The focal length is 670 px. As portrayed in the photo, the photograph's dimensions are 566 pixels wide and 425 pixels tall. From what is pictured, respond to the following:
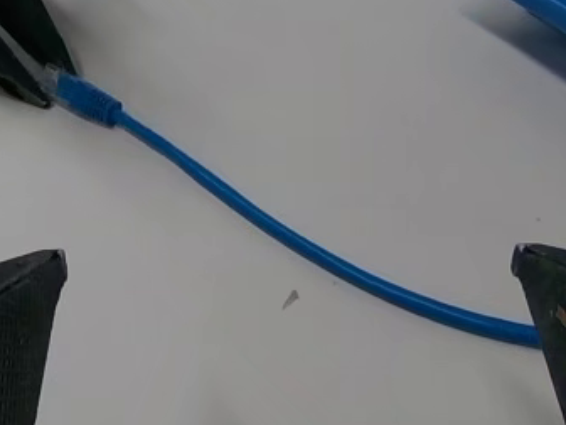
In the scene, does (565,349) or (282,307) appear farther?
(282,307)

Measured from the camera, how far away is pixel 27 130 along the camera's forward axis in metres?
0.25

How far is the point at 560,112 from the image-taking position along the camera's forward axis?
9.20 inches

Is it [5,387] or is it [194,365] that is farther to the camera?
[194,365]

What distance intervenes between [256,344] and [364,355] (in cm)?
3.0

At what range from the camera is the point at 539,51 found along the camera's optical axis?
253 mm

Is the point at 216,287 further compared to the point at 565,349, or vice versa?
the point at 216,287

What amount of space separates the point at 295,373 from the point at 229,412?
0.02 m

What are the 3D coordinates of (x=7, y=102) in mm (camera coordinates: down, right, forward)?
(-45, -113, 264)

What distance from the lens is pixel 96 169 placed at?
23.6 centimetres

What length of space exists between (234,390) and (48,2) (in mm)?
216

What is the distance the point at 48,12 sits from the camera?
273mm

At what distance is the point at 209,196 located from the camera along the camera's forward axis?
223mm

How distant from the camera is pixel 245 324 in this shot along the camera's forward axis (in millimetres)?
193

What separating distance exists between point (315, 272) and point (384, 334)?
2.8cm

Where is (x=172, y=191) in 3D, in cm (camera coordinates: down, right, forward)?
(-0.7, -3.8, 22.6)

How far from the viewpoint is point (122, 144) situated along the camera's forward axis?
0.24 m

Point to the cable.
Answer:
(300, 240)
